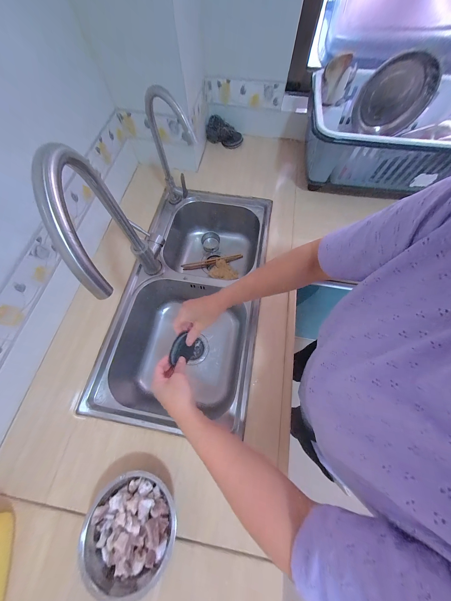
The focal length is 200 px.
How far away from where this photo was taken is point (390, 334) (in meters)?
0.218

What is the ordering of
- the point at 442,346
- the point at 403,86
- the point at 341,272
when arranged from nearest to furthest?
the point at 442,346 < the point at 341,272 < the point at 403,86

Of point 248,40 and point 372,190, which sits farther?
point 372,190

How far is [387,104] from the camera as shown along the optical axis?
23.23 inches

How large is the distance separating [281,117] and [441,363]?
88.2 cm

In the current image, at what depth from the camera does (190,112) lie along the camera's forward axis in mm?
663

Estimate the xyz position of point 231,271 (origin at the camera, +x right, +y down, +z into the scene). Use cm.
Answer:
(2.1, -10.5, 72.1)

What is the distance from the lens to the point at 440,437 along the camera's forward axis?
158mm

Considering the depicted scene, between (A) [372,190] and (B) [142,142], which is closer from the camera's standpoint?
(A) [372,190]

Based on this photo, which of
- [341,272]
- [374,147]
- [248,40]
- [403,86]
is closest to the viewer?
[341,272]

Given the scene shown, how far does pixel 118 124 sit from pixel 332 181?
68.4 cm

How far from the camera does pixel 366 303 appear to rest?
25.7 cm

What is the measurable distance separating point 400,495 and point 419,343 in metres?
0.130

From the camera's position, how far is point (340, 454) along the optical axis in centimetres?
23.0

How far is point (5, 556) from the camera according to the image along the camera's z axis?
0.333 metres

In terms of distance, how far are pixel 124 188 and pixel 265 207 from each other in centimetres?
61.5

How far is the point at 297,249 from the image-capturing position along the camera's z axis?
37.4 cm

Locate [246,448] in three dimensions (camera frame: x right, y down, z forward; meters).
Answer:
(0.033, 0.231, 0.309)

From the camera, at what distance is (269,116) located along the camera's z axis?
694 mm

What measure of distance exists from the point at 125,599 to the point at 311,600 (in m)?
0.296

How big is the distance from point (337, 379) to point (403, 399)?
3.52 inches

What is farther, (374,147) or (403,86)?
(403,86)

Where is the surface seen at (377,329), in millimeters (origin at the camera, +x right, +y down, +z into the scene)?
(180, 35, 235)
